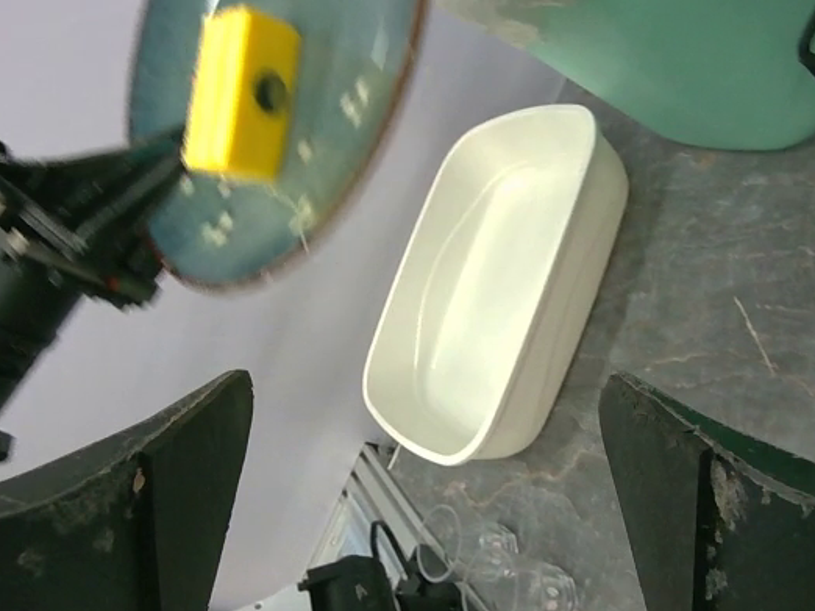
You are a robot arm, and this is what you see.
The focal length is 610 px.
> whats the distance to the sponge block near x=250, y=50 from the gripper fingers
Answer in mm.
170 millimeters
